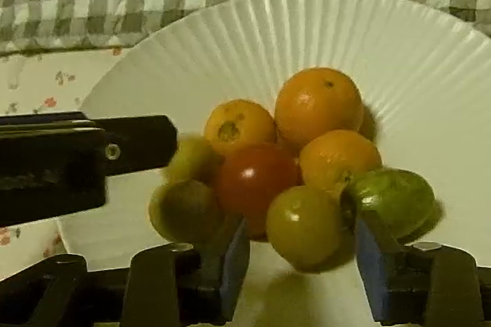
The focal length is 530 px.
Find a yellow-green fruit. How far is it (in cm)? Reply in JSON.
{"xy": [306, 228], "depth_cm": 17.8}
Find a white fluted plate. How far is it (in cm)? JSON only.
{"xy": [443, 77], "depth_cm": 24.7}
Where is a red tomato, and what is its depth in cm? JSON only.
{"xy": [257, 175], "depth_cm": 19.9}
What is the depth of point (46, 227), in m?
0.236
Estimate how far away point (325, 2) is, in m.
0.290
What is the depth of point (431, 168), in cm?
22.2
